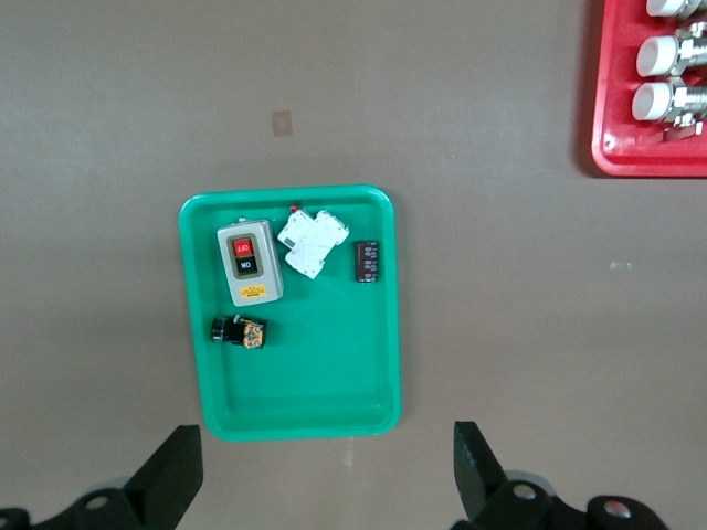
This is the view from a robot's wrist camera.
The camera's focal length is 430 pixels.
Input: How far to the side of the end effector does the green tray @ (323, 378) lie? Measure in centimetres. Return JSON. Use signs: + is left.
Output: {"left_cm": 3.7}
